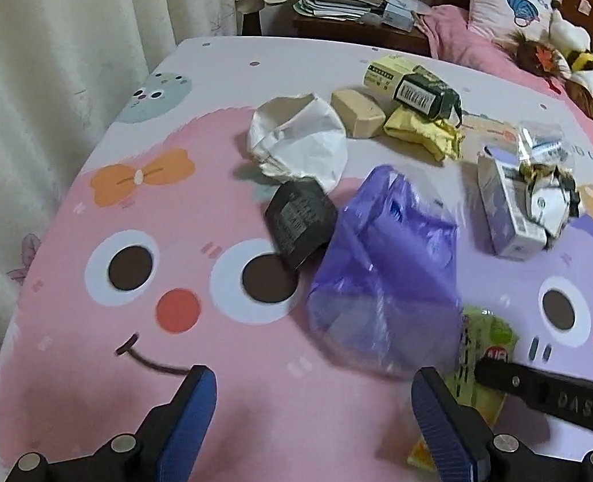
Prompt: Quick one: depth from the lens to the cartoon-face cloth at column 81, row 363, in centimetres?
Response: It's roughly 20 cm from the lens.

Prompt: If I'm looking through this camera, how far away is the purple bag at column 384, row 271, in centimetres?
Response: 20 cm from the camera.

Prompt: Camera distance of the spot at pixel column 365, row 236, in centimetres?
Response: It's about 21 cm away.

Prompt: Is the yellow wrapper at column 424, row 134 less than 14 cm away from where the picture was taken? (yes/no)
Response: No.

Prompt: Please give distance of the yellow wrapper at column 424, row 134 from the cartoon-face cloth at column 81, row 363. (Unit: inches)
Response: Roughly 13 in.

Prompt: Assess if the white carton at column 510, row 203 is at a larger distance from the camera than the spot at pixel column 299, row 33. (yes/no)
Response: No.

